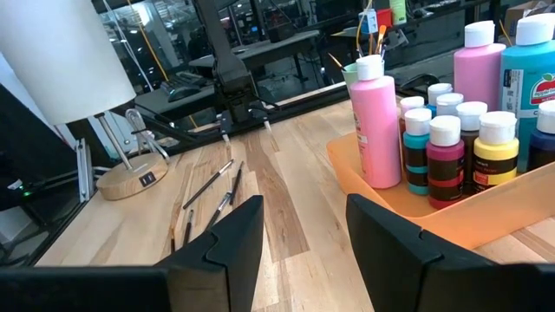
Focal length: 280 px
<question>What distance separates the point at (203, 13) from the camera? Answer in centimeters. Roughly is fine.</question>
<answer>61 centimeters or so.</answer>
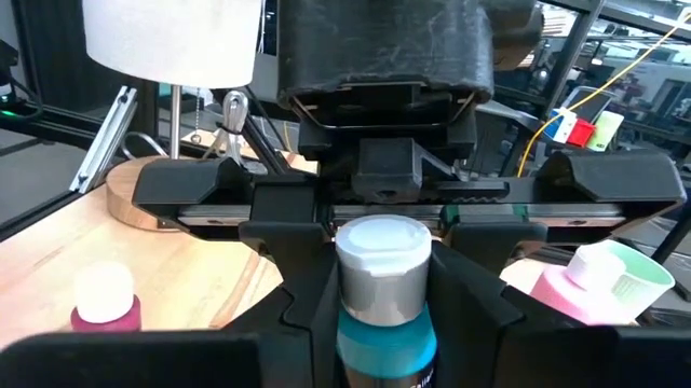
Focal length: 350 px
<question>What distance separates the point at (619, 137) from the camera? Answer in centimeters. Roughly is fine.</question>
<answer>211 centimeters or so.</answer>
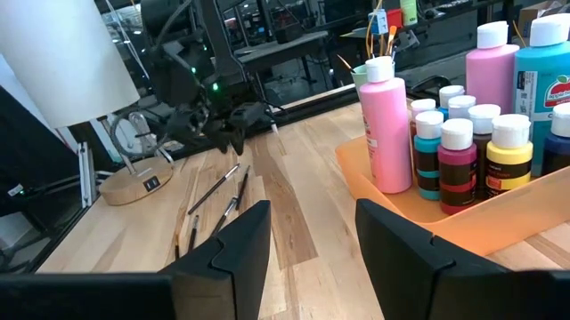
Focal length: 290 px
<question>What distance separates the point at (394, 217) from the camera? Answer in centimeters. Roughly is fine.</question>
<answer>9 centimeters or so.</answer>
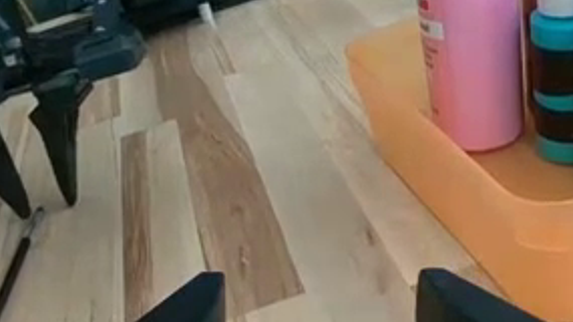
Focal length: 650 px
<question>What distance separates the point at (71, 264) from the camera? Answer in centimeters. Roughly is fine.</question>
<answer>37 centimeters or so.</answer>
